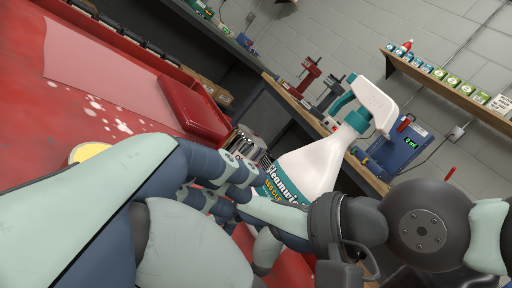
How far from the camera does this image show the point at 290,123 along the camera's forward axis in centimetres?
314.0

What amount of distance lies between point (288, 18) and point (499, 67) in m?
2.22

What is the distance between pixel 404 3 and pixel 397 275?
122.17 inches

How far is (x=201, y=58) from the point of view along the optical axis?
3773 millimetres

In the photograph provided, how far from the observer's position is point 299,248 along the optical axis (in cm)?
27.8

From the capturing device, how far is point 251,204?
0.993 feet

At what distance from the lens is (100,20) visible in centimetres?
247.5

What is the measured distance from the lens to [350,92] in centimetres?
44.6

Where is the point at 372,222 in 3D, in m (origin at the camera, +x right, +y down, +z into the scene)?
(0.087, 0.059, 0.237)

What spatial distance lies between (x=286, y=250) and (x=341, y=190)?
229.1cm

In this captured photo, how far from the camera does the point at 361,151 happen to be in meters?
2.09

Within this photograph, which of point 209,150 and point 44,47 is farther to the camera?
point 44,47

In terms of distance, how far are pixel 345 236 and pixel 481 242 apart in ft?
0.29

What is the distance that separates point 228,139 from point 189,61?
11.196 feet

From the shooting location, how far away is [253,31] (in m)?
3.88

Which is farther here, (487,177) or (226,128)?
(487,177)

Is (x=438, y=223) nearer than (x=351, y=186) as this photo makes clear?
Yes

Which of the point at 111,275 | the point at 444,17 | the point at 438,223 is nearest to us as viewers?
the point at 111,275

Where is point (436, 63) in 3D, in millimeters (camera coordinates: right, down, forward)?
(1420, -633, 2487)

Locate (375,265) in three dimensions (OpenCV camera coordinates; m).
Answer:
(0.074, 0.075, 0.194)

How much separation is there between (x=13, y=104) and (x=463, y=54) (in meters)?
2.81

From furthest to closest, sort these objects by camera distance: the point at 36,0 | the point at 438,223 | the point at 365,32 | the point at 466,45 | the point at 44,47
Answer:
the point at 365,32, the point at 466,45, the point at 36,0, the point at 44,47, the point at 438,223

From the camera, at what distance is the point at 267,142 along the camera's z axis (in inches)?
132.09
